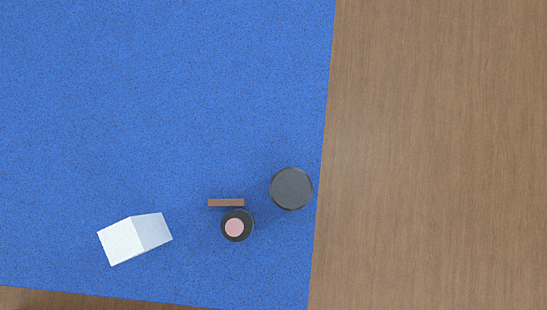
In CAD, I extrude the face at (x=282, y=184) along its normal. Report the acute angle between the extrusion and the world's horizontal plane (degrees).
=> around 90 degrees
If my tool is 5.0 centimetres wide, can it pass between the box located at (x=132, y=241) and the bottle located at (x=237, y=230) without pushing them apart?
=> yes
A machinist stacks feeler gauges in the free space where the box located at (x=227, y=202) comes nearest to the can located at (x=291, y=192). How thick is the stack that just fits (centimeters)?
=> around 4.8 centimetres
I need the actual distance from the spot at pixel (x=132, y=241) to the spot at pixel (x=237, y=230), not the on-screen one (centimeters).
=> around 16.2 centimetres
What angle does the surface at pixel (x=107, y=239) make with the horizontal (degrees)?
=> around 0 degrees
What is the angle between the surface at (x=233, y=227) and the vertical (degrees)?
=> around 90 degrees
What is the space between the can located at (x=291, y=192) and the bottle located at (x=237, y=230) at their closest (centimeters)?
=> around 4.8 centimetres
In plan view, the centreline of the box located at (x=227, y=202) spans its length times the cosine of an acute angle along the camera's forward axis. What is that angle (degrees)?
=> around 87 degrees
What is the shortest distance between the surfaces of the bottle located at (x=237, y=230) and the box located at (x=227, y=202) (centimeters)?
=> around 0.5 centimetres
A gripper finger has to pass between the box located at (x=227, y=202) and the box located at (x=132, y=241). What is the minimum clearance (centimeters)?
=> around 9.2 centimetres
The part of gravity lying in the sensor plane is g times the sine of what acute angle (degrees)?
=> around 6 degrees
